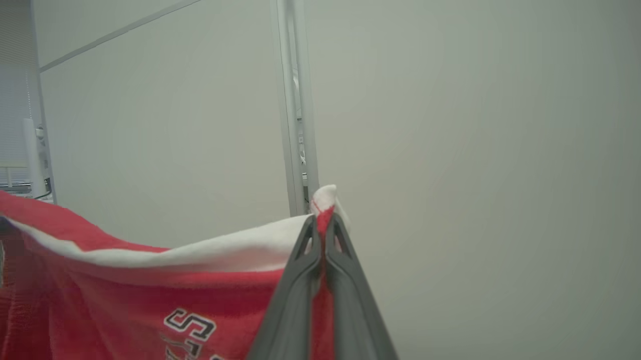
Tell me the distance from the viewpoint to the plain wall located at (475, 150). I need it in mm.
around 436 millimetres

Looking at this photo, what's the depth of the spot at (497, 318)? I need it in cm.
around 48.1 centimetres

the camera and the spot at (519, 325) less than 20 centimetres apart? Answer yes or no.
no

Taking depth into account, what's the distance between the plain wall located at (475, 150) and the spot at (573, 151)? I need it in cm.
around 14.9 centimetres

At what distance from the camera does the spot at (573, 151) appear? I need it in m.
around 0.390 metres

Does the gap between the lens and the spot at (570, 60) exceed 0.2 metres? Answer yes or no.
yes

